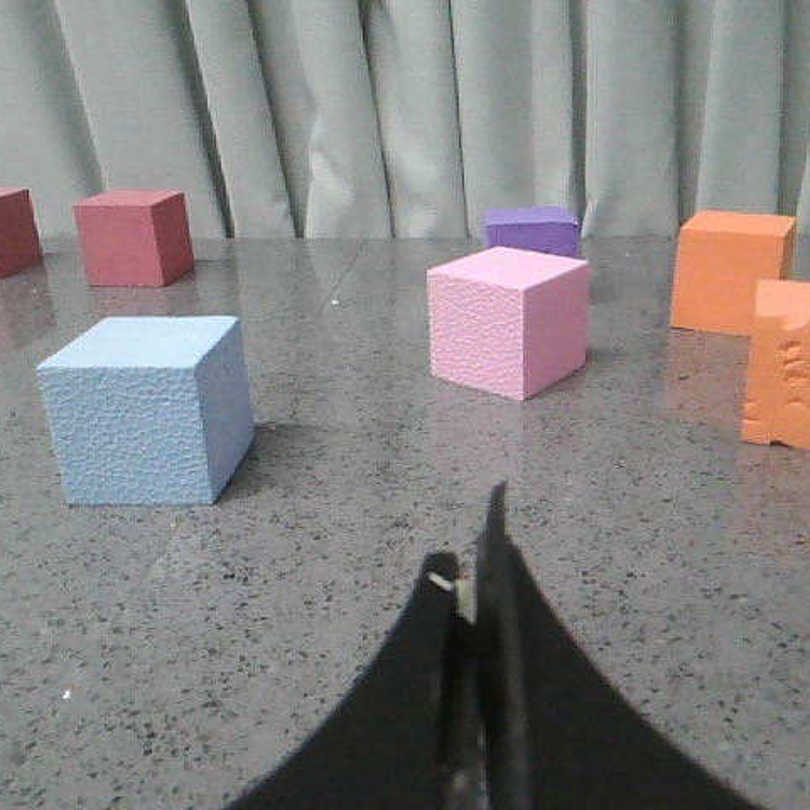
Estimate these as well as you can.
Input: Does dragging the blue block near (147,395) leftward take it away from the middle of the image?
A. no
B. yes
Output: B
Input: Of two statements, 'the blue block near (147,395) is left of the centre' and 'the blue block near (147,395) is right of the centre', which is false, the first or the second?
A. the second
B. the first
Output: A
